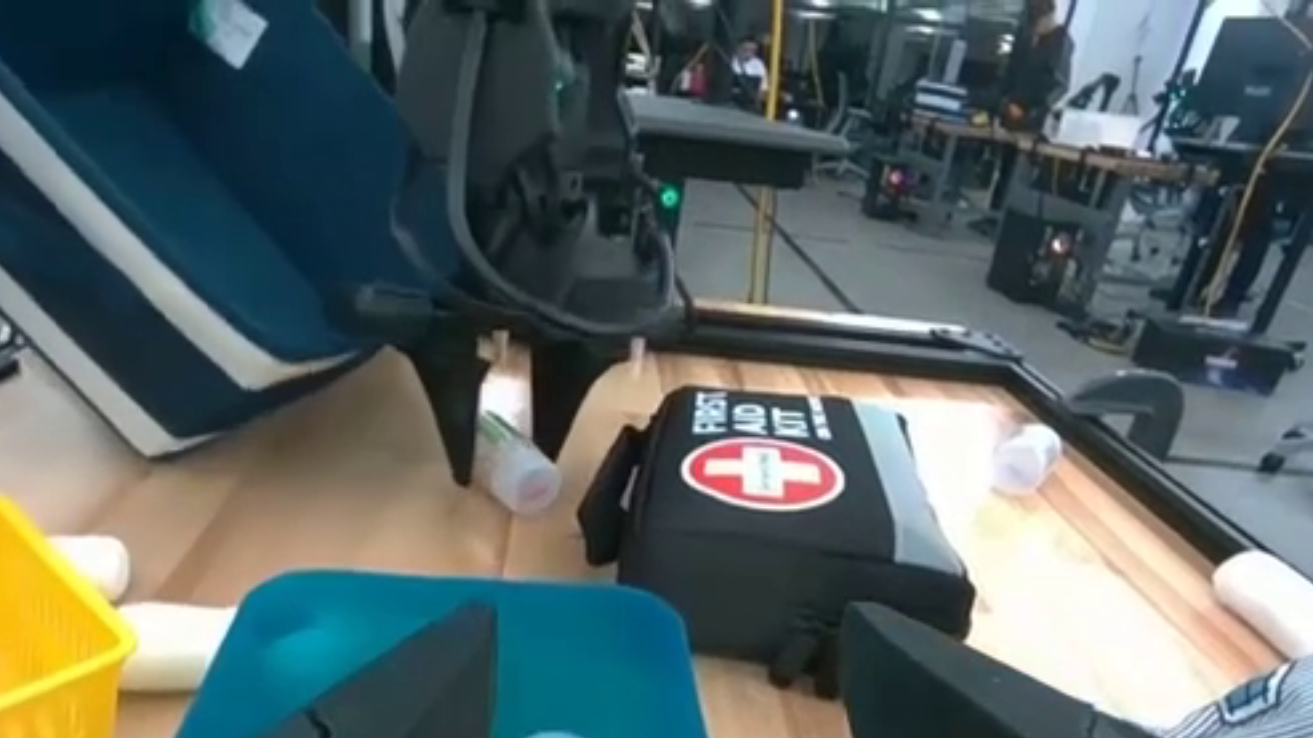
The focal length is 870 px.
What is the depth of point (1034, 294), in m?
4.526
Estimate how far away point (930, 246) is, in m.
5.388
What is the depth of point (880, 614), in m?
0.103
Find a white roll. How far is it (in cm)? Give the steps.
Position in the image: (1263, 590)
Edge pixels: (1258, 631), (1300, 576)
Apparent span = sqrt((1300 - 1258)**2 + (631 - 576)**2) = 69 px
Physical span ~ 3.3 cm
Distance from the camera = focal length * physical span / apparent span = 870 * 3.3 / 69 = 41.6 cm
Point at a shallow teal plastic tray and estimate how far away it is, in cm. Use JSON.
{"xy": [595, 667], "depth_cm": 27.6}
